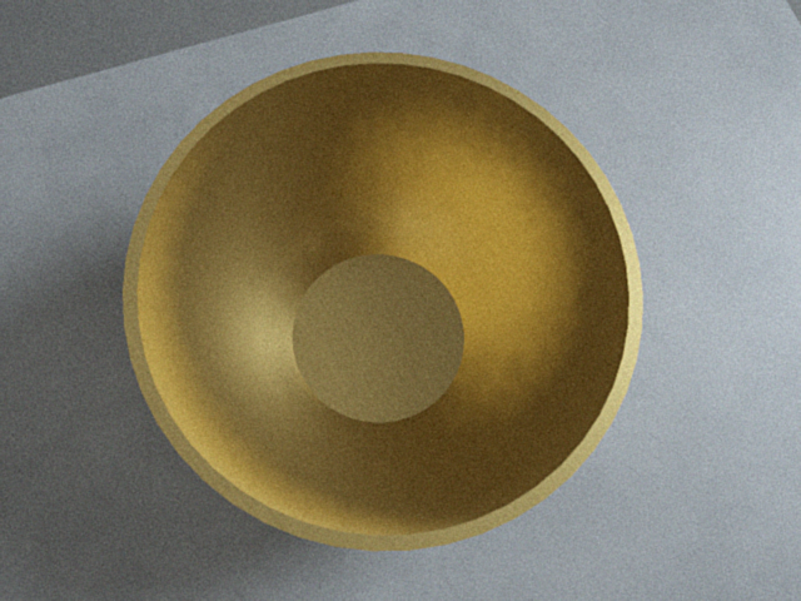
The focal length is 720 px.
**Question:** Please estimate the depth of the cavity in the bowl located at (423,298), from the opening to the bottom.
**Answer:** About 0.09m

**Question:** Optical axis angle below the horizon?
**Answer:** About 74°

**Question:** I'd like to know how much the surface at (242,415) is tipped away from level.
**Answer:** About 57°

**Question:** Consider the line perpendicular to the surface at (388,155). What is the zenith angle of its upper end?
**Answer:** About 61°

